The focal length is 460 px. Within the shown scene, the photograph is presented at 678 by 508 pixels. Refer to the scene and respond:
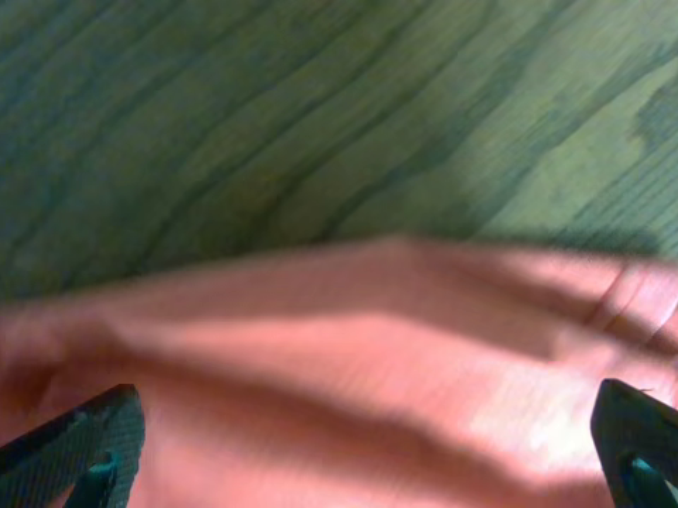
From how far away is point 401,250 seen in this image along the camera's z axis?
122 millimetres

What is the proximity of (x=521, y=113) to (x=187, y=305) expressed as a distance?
101 mm

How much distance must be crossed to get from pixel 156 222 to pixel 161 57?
0.038 m

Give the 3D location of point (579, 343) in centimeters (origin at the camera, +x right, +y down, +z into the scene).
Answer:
(7.1, 2.6, 13.1)

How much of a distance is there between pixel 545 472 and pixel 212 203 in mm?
128

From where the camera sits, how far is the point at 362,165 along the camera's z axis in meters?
0.117

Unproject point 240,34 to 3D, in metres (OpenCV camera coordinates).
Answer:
(-0.023, -0.052, 0.108)

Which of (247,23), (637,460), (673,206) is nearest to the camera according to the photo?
(637,460)

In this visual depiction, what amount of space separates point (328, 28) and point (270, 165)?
0.036 m

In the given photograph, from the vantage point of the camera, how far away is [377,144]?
11.7 centimetres

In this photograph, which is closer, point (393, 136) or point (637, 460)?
point (637, 460)

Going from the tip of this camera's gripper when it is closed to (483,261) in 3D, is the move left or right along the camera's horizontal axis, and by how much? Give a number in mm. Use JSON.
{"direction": "right", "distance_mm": 36}

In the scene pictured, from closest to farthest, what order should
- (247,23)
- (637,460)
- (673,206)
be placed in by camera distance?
(637,460) < (247,23) < (673,206)

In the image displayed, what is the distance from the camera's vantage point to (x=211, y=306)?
0.380ft

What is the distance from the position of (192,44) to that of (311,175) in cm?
4.0

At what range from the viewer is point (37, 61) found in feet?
0.339

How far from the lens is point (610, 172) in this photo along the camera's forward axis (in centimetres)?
12.7

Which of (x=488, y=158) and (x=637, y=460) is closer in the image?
(x=637, y=460)

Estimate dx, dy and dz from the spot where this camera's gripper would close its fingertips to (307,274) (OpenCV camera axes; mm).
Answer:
(-13, -29, 24)

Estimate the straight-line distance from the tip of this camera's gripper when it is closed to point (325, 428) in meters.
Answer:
0.036

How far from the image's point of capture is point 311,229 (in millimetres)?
118

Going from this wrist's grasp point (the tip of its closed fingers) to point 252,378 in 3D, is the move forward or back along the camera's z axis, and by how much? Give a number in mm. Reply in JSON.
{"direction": "forward", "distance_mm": 27}

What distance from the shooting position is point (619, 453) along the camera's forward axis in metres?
0.084

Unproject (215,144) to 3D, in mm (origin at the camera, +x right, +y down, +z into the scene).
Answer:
(-29, -26, 111)

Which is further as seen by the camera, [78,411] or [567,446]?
[567,446]

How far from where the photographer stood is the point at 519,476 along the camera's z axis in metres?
0.139

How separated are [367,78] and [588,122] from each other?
64 millimetres
